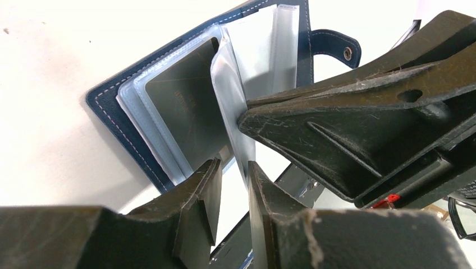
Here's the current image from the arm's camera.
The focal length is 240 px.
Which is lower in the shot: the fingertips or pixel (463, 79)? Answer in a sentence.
In the shot, the fingertips appear lower than pixel (463, 79).
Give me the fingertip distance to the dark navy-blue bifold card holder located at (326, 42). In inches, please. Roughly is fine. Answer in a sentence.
Measured at the fingertips, my distance to the dark navy-blue bifold card holder located at (326, 42) is 5 in.
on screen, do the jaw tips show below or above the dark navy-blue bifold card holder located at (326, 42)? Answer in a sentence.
The jaw tips appear below the dark navy-blue bifold card holder located at (326, 42) in the photo.
